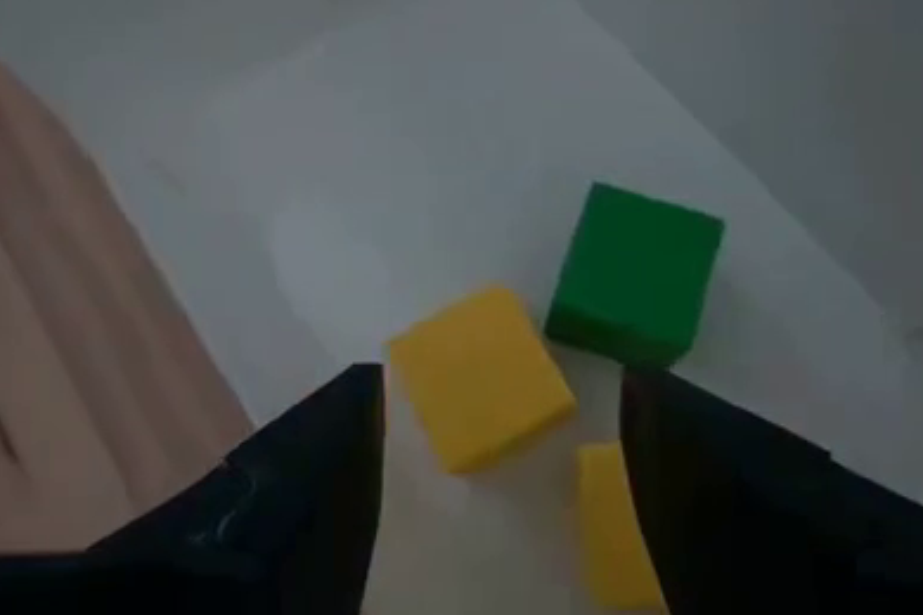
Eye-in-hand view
Operator: If a laser pointer held at the dark green brick at (635, 273) put its dot on the small yellow cube at (472, 365), in which direction across the image was it shining, left or right?
1. left 2. right
Robot: 1
Operator: From the camera's perspective, is 'to the left of the small yellow cube at (472, 365)' a wrong description of where the dark green brick at (635, 273) is?
1. yes 2. no
Robot: 1
